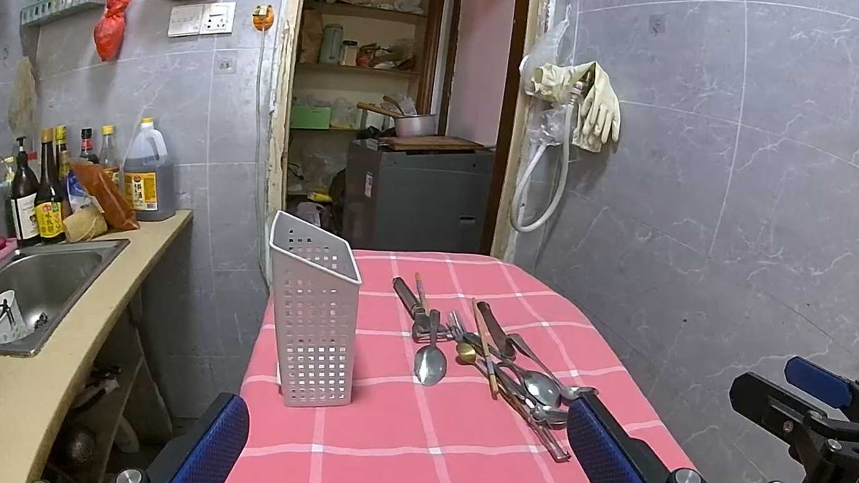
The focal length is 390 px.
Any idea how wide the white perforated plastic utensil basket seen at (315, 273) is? About 7.2 cm
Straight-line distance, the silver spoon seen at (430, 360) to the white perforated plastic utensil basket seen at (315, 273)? About 19.4 cm
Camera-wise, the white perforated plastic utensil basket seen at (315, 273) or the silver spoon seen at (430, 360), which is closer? The white perforated plastic utensil basket
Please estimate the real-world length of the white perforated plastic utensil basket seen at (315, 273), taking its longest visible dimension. About 18.8 cm
